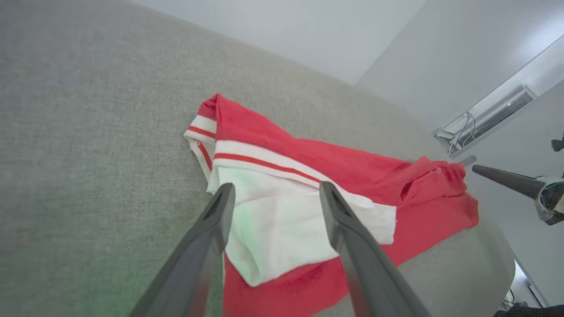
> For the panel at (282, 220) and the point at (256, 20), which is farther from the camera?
point at (256, 20)
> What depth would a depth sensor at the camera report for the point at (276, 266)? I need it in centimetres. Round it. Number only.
12
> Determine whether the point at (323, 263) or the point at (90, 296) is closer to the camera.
point at (90, 296)
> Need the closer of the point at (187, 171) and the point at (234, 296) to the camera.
point at (234, 296)
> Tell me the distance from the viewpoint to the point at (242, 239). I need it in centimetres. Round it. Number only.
12
